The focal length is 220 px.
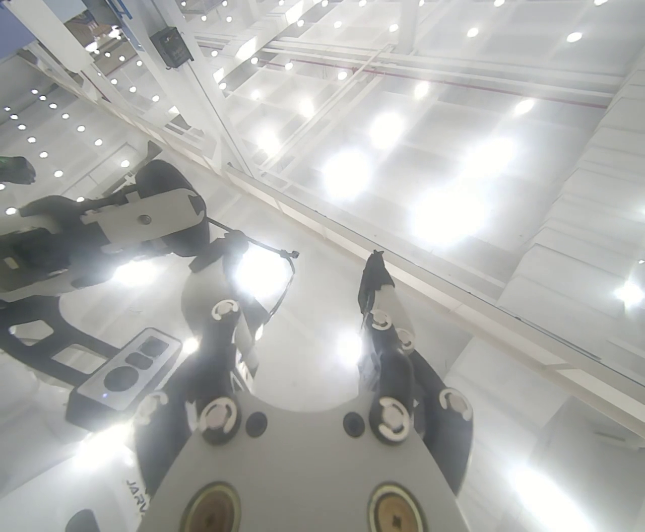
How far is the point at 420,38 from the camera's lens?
4786 mm

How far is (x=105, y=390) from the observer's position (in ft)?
0.481

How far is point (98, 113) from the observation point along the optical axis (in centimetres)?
610.3

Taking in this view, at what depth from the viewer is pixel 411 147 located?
441.4 centimetres

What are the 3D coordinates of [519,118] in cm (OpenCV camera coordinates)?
(371.4, -259.6, 398.5)

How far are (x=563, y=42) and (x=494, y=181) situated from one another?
97.29 inches

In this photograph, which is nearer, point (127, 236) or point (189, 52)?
point (127, 236)

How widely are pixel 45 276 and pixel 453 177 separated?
5.112m

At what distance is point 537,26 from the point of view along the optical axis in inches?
152.72

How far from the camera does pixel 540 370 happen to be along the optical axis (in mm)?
3440

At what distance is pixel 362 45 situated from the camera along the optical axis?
5.281 meters

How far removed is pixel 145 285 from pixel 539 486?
713.2 centimetres

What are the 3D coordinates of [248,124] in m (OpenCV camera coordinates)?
(-1.701, -3.830, 6.158)

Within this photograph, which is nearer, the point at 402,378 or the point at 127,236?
the point at 402,378

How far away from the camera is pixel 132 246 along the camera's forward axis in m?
0.131

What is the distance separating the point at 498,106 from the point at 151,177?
6.092 meters

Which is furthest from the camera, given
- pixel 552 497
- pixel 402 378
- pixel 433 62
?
pixel 433 62

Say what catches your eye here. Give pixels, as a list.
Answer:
- tie (292,267)
